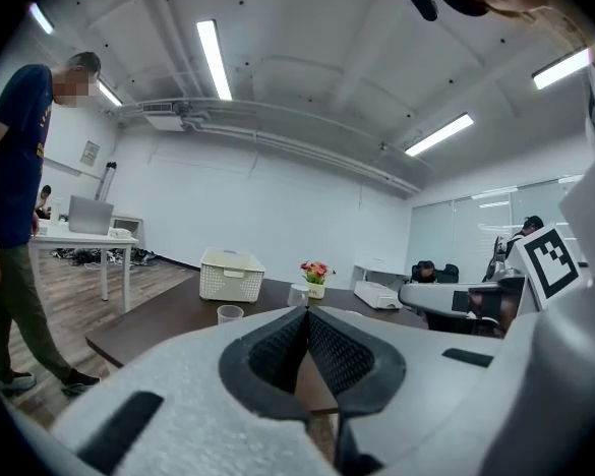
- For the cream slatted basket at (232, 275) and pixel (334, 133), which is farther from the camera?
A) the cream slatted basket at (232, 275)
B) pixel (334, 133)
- B
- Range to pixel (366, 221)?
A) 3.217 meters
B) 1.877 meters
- A
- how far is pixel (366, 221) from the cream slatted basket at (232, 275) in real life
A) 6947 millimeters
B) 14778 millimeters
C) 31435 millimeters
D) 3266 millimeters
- D
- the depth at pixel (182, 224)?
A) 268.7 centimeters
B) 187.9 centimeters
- A
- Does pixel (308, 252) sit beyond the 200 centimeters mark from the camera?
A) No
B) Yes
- B
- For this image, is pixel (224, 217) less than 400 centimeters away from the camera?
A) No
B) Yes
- B
